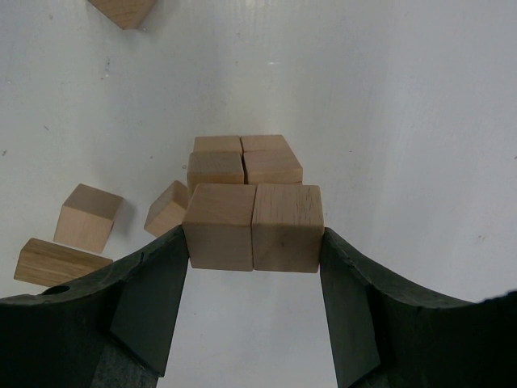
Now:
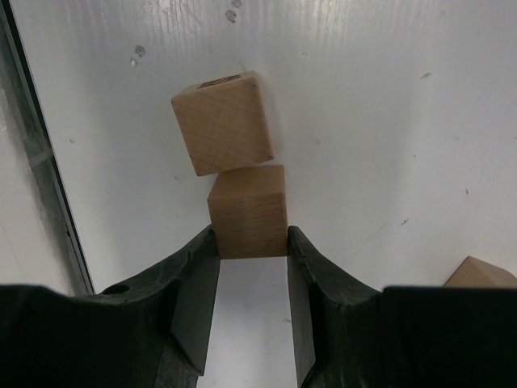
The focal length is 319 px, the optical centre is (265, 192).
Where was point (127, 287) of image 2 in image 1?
on the gripper
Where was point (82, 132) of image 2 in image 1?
out of view
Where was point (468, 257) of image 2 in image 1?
[79, 184]
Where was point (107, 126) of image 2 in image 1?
out of view
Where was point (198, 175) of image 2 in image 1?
moved
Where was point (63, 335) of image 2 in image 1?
on the gripper
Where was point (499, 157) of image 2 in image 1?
[57, 98]
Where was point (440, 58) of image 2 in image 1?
out of view
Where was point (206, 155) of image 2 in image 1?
moved
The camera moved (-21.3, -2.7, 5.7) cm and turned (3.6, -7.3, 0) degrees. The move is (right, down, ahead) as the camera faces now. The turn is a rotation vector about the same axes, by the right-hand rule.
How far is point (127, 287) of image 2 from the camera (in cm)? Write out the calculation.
Same point in image 1: it moves with the camera, so can't triangulate
Depth by eye ~ 7.7 cm
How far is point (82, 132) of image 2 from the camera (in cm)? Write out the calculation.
Same point in image 1: out of view, so can't triangulate
Depth by eye ~ 13.9 cm
